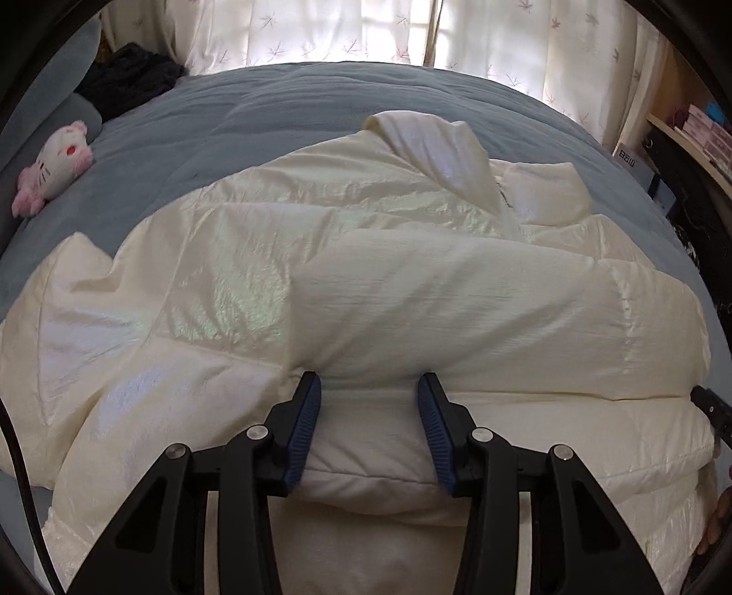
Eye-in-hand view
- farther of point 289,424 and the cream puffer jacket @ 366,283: The cream puffer jacket @ 366,283
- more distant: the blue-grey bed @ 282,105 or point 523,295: The blue-grey bed @ 282,105
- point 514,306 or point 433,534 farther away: Point 514,306
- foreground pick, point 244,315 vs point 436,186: Point 244,315
